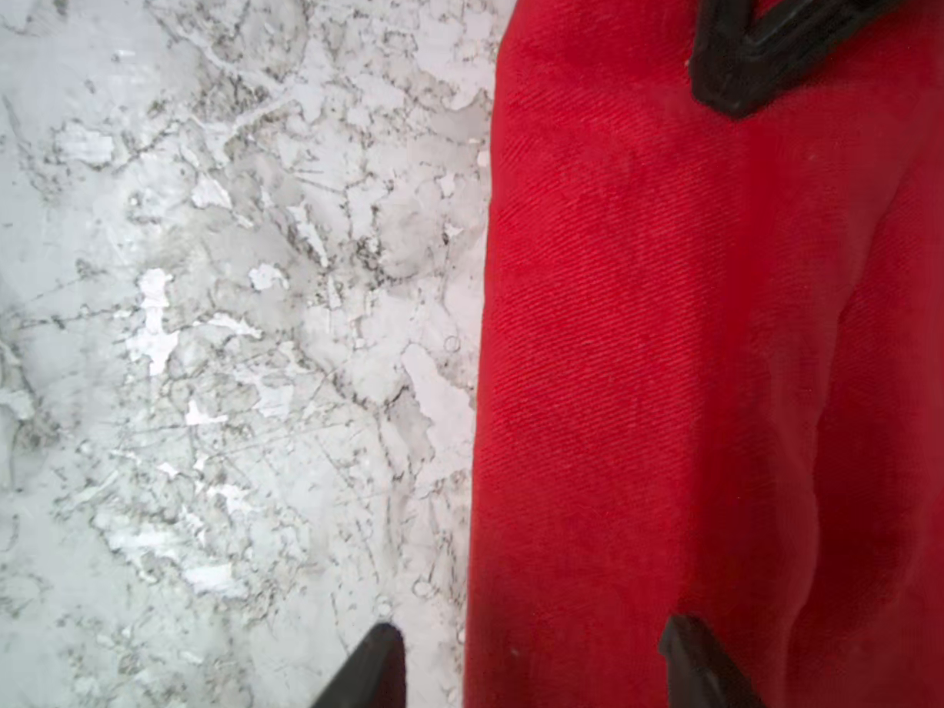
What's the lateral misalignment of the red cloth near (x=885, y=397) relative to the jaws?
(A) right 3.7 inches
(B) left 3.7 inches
(A)
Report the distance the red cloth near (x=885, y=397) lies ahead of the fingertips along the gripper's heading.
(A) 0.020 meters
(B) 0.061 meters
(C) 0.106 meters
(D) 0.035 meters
(B)
